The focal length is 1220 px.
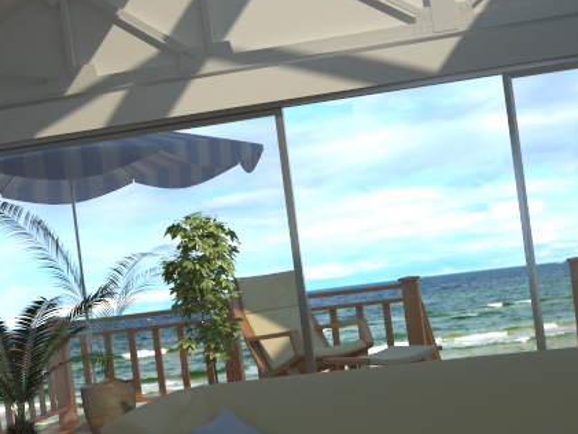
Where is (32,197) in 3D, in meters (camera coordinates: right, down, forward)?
(-1.59, -0.12, 7.48)

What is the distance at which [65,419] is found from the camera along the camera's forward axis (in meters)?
7.44

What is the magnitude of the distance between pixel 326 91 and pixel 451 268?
6.79 meters

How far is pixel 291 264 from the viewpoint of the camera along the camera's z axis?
7.16 metres

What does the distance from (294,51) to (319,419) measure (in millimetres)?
3049

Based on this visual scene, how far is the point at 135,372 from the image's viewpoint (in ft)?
24.1

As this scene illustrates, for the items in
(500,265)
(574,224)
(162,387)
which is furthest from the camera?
(500,265)

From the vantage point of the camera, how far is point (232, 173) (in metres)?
7.23

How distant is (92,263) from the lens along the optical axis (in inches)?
291

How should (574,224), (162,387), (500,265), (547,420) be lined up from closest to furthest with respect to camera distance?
(547,420) < (574,224) < (162,387) < (500,265)

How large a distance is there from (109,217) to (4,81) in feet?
3.54

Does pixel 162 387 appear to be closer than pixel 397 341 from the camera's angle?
Yes

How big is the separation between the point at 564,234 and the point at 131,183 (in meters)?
2.56

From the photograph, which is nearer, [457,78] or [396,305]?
[457,78]

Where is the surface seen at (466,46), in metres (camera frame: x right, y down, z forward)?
(0.98, -0.95, 6.84)

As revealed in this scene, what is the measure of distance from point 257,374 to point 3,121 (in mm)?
2181

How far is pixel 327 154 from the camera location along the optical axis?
13.6 meters

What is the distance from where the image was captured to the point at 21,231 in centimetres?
749

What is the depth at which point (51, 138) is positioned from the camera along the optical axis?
7.36 meters

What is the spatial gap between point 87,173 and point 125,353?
1123mm

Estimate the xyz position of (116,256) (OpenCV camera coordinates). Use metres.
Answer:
(-1.05, 0.24, 7.37)

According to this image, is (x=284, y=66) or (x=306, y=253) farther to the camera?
(x=306, y=253)

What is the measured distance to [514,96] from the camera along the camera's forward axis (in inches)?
270
